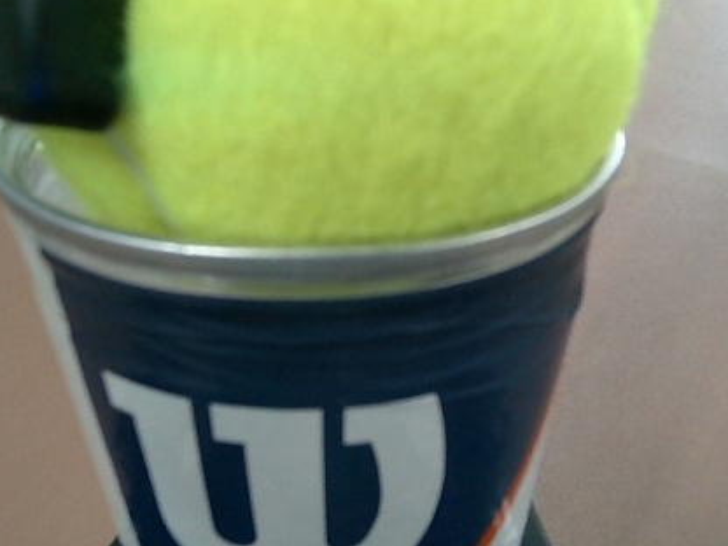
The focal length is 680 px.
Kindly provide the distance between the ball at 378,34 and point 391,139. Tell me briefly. 9 millimetres or so.
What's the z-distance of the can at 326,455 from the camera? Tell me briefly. Roughly 75 millimetres.
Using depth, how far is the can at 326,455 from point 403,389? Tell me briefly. Just about 12 millimetres.
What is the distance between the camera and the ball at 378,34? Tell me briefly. Looks like 57 millimetres.
